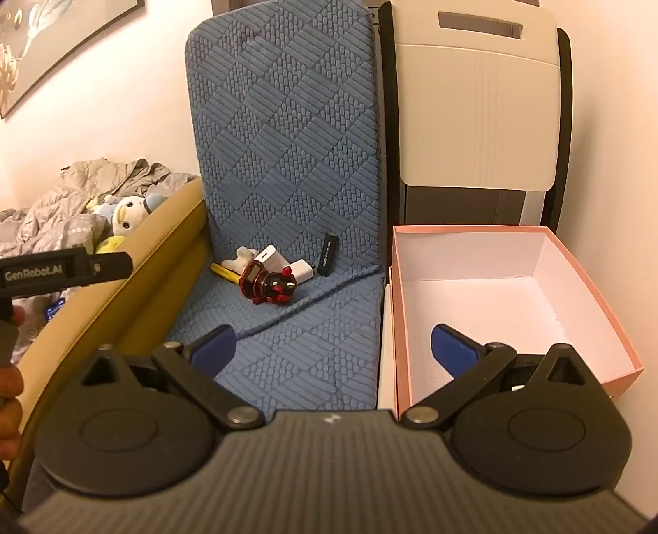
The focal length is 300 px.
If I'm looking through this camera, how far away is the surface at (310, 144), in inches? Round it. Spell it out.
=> nineteen inches
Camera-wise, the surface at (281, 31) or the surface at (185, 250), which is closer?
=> the surface at (281, 31)
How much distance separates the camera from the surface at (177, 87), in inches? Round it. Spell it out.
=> thirty-three inches
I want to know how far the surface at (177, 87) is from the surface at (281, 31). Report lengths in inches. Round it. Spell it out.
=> twenty-seven inches
